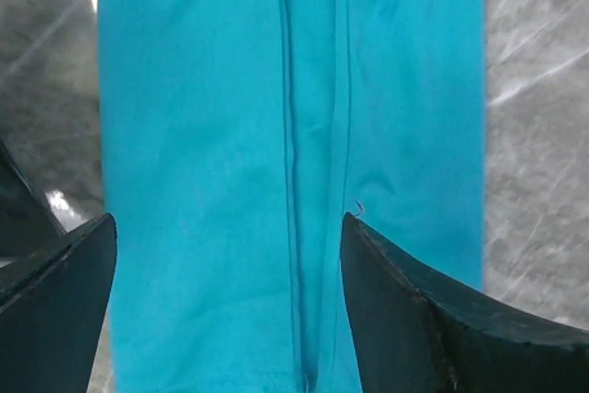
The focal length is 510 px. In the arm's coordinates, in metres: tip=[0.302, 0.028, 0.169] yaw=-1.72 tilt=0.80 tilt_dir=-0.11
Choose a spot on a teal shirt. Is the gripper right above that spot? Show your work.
Teal shirt: at (292, 0)
Spot straight below the gripper: (247, 178)
Error right in the picture: about 0.026 m
Error up in the picture: about 0.103 m
Picture right, in the arm's axes = (cos(yaw), sin(yaw)) = (cos(-1.72), sin(-1.72)) = (-0.149, -0.989)
Picture up, in the arm's axes = (-sin(yaw), cos(yaw)) = (0.989, -0.149)
Move = error right * picture right + error up * picture up = 0.026 * (-0.149, -0.989) + 0.103 * (0.989, -0.149) = (0.098, -0.041) m
Target = tip + move = (0.302, 0.028) + (0.098, -0.041) = (0.400, -0.013) m
Distance to move = sqrt(0.098^2 + (-0.041)^2) = 0.106 m
Lined up (within 0.02 m)? 0.106 >= 0.02, so no
